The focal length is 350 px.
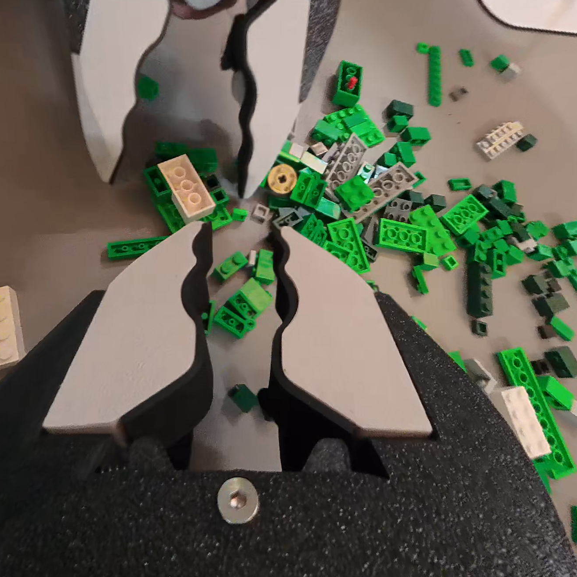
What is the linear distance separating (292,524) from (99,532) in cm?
2.5

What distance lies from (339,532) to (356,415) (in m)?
0.02

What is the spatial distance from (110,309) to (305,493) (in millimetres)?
59

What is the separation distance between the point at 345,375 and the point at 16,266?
0.510 ft

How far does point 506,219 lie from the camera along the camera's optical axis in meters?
0.26

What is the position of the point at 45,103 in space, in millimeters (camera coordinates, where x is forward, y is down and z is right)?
(170, -102, -134)

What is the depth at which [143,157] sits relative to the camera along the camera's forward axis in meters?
0.18

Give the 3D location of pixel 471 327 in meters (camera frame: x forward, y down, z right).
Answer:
(0.227, 0.021, 0.104)

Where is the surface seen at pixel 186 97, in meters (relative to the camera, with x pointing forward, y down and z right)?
(0.202, -0.119, -0.064)

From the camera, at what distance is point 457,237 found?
241mm

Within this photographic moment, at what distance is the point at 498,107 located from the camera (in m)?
0.30

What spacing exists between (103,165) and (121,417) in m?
0.13

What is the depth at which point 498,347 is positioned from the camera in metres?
0.23

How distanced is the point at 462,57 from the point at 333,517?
0.37 metres

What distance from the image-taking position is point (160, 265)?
0.10 metres

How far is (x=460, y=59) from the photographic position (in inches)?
12.05

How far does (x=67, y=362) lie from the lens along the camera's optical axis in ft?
0.23

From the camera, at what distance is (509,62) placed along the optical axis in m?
0.33
